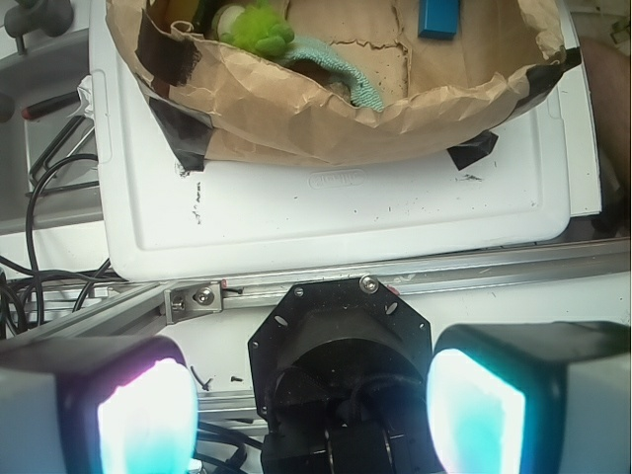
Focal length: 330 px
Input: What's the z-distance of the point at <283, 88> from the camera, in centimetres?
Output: 17.8cm
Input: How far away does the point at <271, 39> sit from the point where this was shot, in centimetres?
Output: 24.7cm
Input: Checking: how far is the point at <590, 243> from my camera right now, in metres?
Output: 0.309m
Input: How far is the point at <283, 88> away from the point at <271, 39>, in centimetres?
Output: 10.1cm
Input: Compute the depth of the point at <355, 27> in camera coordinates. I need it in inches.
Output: 11.3in
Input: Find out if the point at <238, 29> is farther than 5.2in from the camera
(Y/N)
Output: Y
